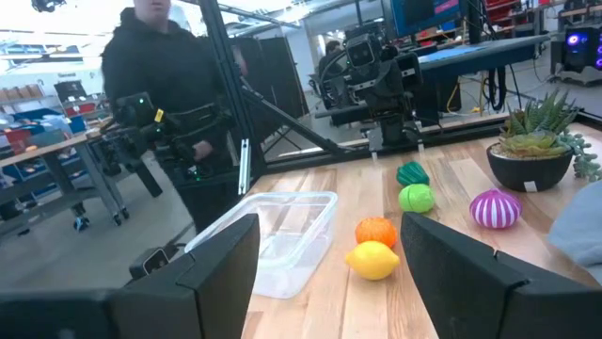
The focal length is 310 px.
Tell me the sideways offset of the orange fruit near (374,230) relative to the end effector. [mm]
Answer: 83 millimetres right to line up with the orange fruit near (374,230).
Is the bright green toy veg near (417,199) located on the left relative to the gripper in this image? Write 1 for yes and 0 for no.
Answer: 0
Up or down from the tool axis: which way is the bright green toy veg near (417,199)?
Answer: To aim directly at the bright green toy veg near (417,199), the end effector must shift, in its own frame, down.
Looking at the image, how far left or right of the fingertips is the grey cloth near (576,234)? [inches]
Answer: About 10.2 inches right.
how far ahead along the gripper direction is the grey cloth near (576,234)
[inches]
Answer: Around 6.4 inches forward.
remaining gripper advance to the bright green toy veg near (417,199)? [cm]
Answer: 31.1 centimetres along the approach axis.
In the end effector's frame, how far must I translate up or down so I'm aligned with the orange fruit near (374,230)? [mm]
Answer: The up/down offset of the orange fruit near (374,230) from the tool axis, in gripper coordinates, is 153 millimetres down.
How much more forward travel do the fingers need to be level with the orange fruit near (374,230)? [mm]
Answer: 248 millimetres ahead.
